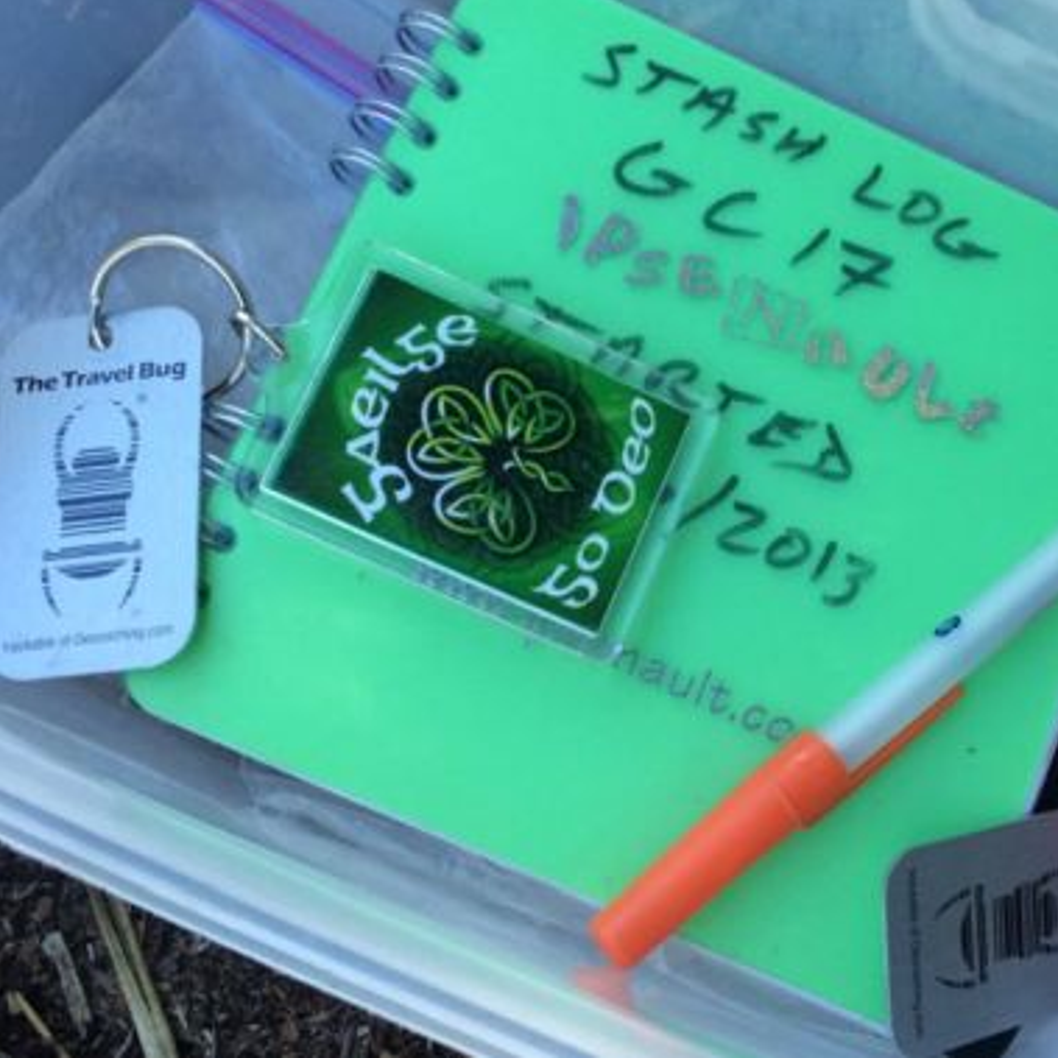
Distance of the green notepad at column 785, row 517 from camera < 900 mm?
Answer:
yes
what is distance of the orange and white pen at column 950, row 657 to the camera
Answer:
Depth: 441 mm.
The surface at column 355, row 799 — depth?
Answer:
Close to 449 mm.
